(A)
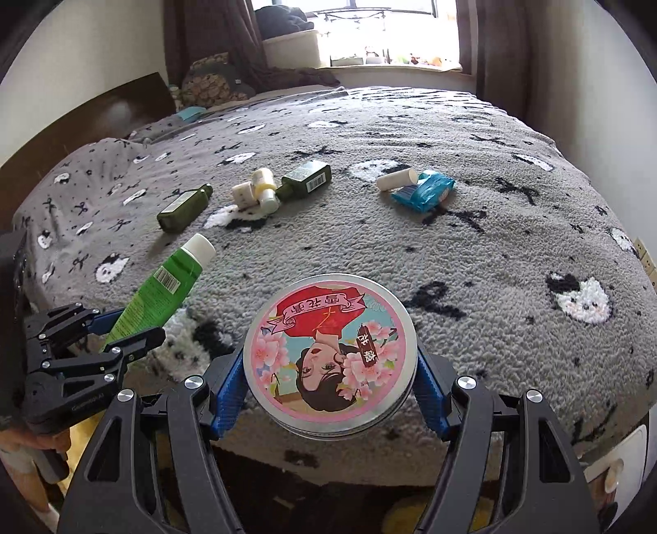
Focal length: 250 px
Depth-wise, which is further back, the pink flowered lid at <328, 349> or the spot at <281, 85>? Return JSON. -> {"estimate": "spot at <281, 85>"}
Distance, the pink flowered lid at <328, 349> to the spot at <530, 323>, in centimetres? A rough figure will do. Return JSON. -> {"estimate_cm": 17}
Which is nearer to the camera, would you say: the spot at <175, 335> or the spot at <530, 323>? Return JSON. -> {"estimate": "spot at <530, 323>"}
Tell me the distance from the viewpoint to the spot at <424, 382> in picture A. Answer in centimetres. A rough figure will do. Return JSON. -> {"estimate_cm": 8}
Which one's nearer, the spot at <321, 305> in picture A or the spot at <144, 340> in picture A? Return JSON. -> {"estimate": "spot at <321, 305> in picture A"}
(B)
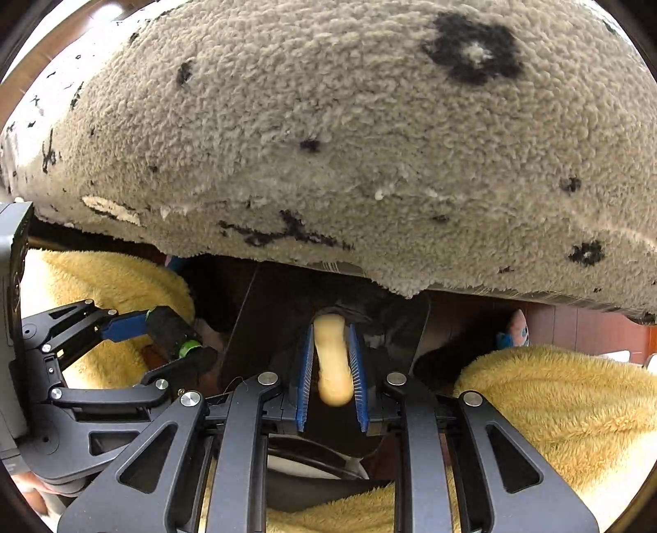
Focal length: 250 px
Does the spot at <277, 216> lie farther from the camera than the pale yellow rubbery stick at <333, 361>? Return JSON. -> {"estimate": true}
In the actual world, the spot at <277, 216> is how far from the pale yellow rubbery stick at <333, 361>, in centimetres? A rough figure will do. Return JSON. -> {"estimate_cm": 9}
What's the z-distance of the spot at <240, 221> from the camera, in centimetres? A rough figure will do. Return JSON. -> {"estimate_cm": 16}
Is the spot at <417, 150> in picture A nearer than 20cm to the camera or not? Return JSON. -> {"estimate": false}
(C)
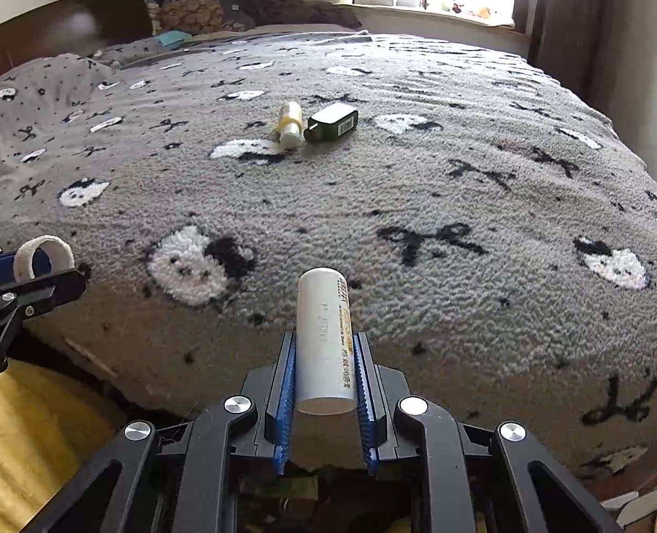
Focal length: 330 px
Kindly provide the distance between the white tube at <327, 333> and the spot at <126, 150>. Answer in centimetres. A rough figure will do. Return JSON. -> {"estimate_cm": 48}
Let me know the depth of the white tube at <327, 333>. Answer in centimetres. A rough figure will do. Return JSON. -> {"estimate_cm": 11}
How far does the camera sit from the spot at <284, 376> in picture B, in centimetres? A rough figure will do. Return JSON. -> {"estimate_cm": 8}
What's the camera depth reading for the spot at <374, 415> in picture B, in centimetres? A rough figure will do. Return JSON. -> {"estimate_cm": 6}
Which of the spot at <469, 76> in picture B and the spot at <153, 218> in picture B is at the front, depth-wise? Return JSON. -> {"estimate": "spot at <469, 76> in picture B"}
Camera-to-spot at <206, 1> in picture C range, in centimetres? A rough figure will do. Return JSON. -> {"estimate_cm": 125}
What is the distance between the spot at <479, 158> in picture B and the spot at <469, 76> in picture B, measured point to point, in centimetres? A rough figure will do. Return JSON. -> {"estimate_cm": 3}
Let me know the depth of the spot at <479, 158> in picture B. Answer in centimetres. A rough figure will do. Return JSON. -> {"estimate_cm": 7}
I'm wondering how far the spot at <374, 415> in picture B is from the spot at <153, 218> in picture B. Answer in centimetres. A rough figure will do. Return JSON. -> {"estimate_cm": 22}
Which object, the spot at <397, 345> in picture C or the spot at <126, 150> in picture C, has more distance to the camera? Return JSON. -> {"estimate": "spot at <126, 150> in picture C"}
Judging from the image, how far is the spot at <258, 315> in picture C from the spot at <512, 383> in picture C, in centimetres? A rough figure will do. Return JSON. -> {"estimate_cm": 18}
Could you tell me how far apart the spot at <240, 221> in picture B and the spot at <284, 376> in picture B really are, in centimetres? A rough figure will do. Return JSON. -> {"estimate_cm": 11}
